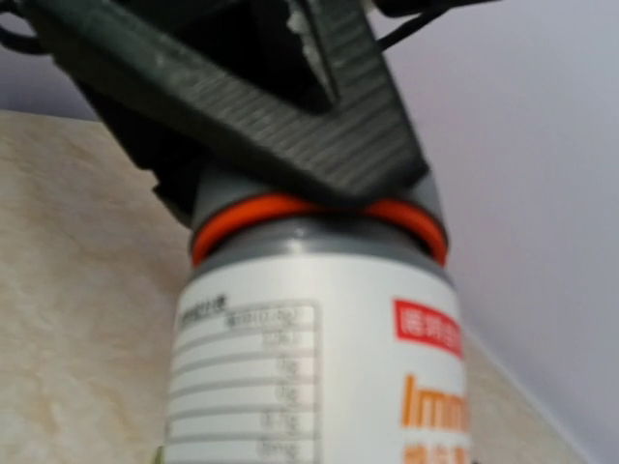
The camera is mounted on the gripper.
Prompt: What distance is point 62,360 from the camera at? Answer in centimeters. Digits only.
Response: 33.2

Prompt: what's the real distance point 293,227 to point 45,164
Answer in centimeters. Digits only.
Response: 53.5

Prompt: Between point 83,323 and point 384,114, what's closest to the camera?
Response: point 384,114

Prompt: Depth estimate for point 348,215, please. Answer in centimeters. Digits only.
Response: 7.7

